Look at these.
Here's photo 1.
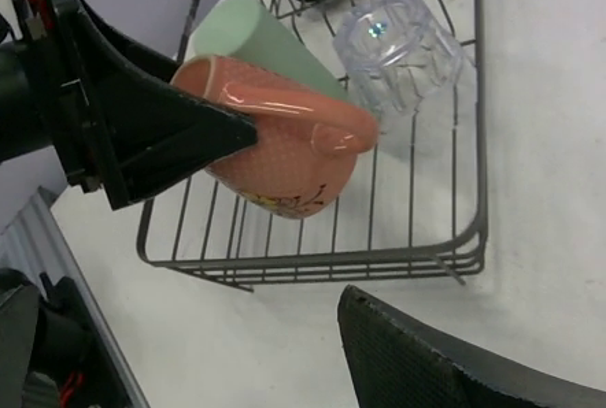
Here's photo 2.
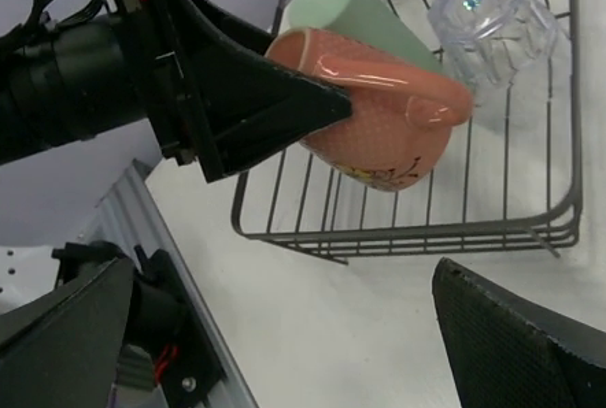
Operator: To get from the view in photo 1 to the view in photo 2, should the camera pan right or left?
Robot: left
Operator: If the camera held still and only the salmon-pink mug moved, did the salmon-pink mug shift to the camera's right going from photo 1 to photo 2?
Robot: yes
